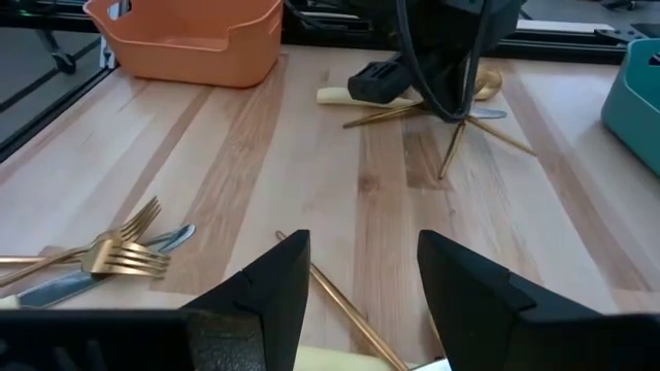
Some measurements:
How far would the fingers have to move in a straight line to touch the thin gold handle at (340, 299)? 11.8 cm
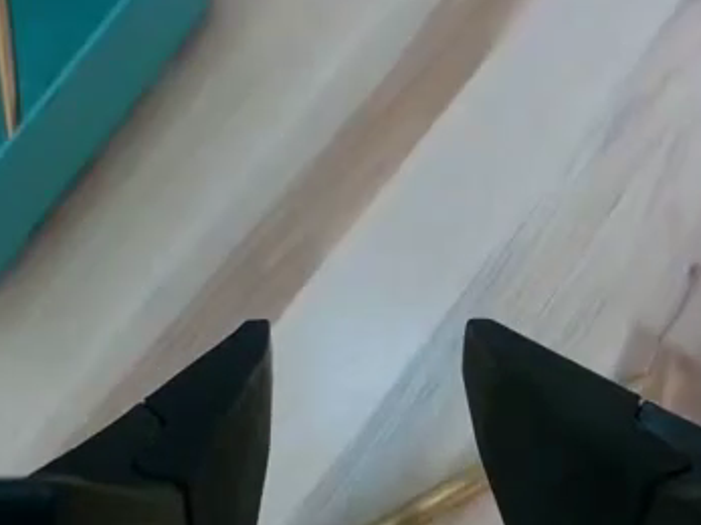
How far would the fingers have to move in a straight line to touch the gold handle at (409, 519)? 10.7 cm
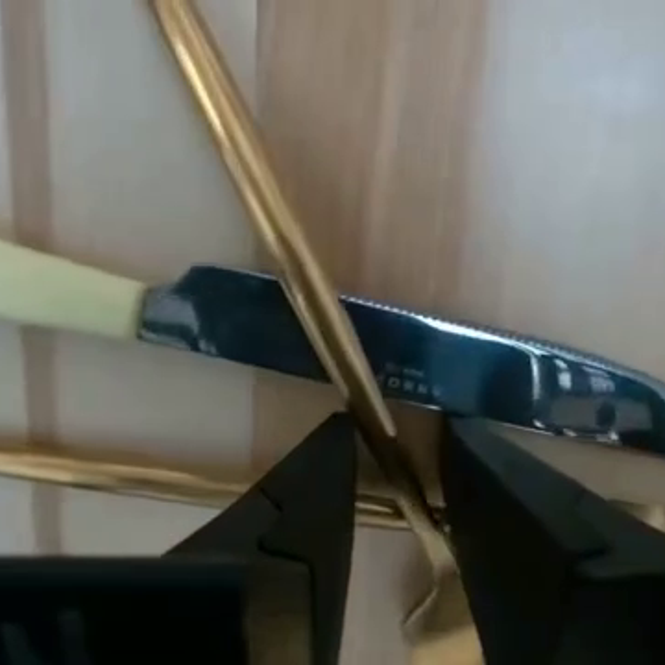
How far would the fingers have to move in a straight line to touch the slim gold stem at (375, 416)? 1.4 cm
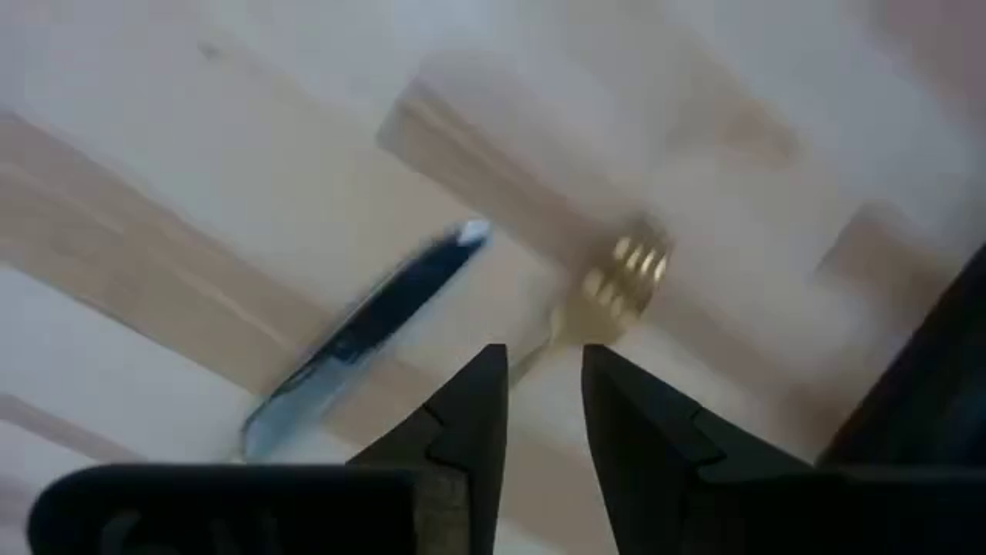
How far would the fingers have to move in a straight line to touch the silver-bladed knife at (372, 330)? 7.7 cm
